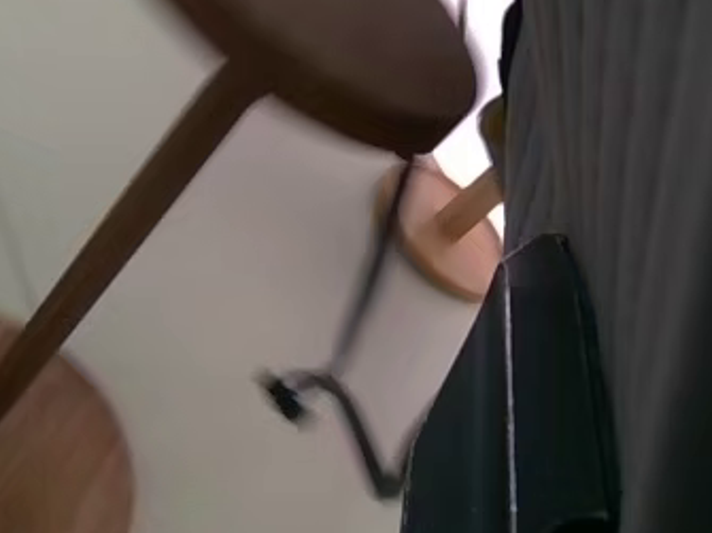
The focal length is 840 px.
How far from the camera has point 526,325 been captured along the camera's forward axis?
7.3cm

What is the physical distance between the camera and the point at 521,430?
65 mm

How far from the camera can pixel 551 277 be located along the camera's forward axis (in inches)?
3.12

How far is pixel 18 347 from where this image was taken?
0.30m

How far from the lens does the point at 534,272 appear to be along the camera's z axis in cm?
8.1
